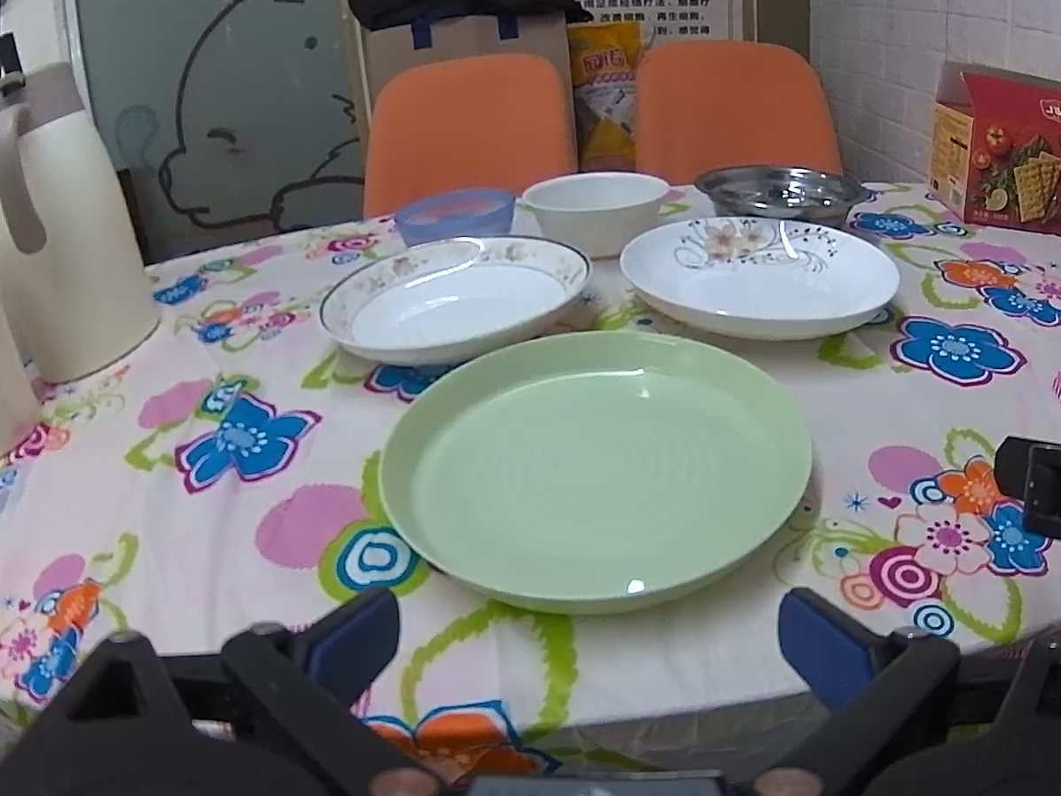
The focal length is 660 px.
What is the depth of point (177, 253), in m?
1.516
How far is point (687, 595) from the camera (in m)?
0.225
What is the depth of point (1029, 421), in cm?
29.3
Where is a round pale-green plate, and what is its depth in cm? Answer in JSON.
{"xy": [595, 469], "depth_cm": 28.3}
